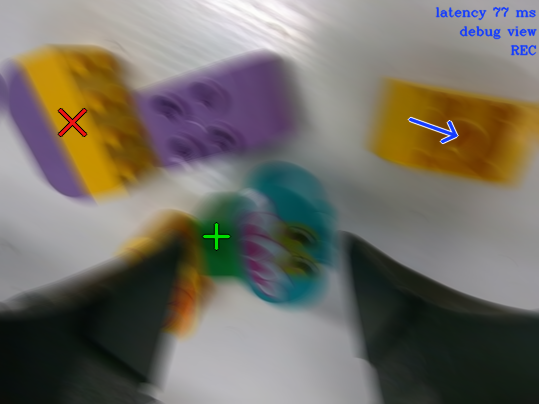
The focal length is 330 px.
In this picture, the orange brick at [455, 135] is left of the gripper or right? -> right
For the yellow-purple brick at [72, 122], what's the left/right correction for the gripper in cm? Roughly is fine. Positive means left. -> +8
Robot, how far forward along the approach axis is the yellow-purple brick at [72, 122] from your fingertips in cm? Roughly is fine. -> 3
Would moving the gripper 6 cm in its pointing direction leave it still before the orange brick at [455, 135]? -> no
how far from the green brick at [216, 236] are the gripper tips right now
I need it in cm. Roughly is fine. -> 2
